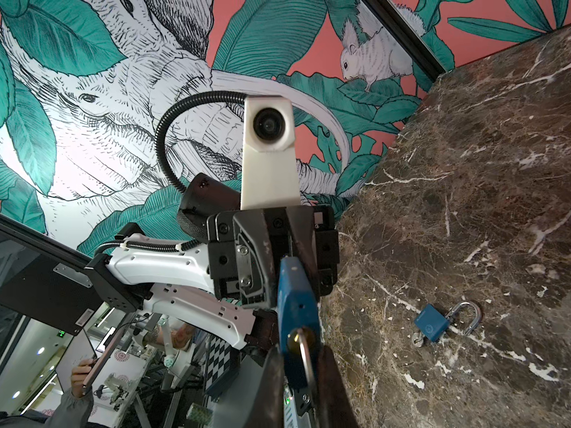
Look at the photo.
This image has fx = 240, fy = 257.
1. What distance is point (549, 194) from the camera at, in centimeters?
28.3
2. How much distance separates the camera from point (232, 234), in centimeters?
17.9
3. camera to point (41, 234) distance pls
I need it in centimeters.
70.0
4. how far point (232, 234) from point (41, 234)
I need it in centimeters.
82.3
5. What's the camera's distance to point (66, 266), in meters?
0.799
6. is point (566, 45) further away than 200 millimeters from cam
Yes.
